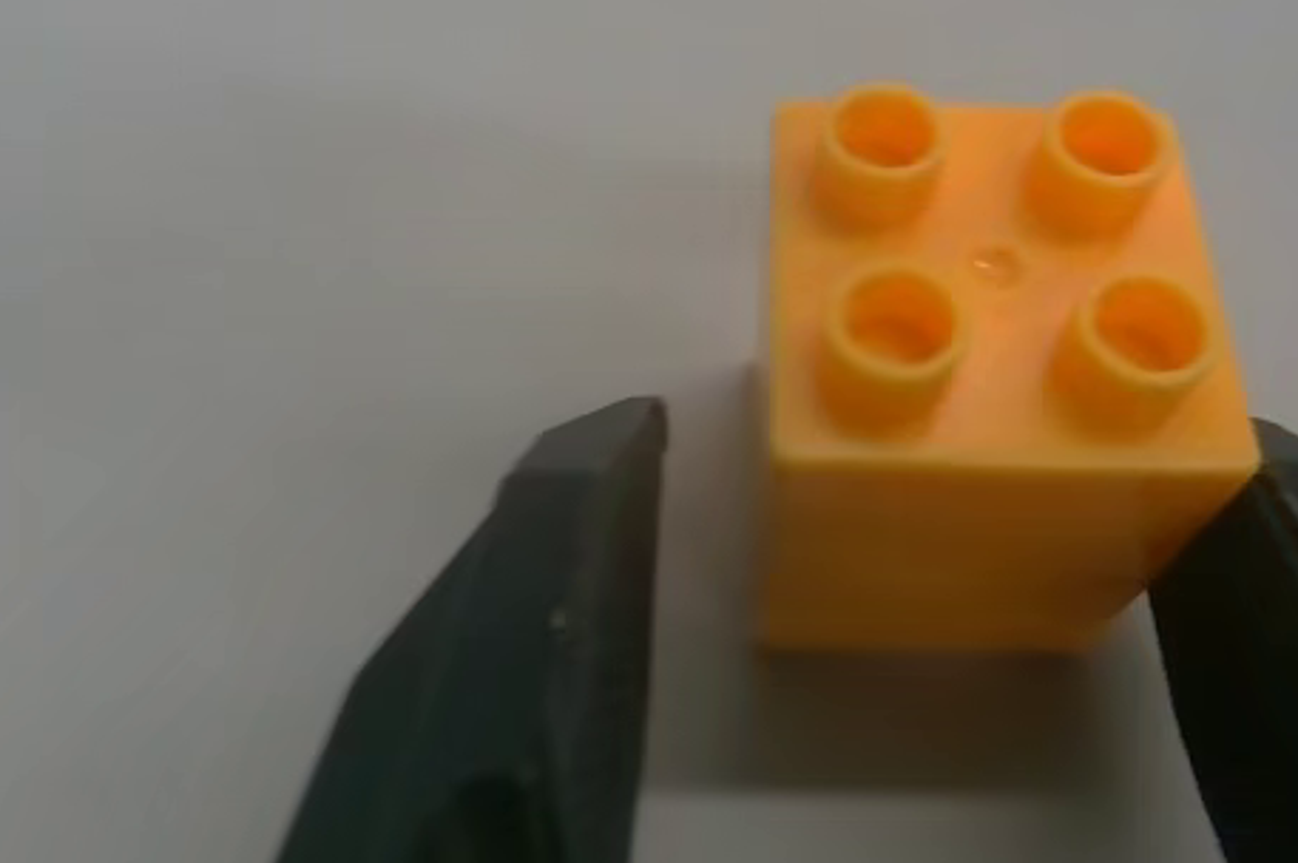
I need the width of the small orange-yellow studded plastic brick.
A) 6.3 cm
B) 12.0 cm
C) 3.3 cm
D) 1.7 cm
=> C
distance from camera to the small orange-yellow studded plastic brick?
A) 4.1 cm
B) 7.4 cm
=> B
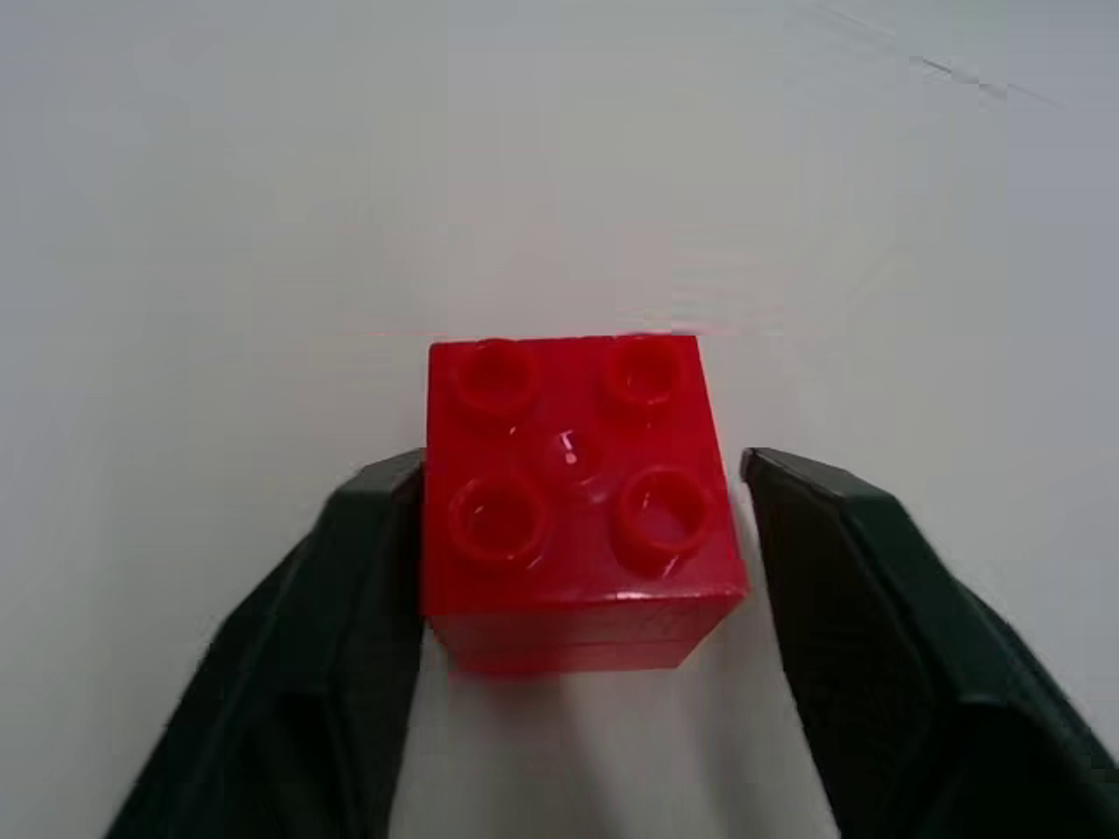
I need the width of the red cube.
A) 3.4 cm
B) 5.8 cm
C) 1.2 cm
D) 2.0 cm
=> A
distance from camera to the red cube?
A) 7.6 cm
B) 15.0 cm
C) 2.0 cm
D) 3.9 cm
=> A
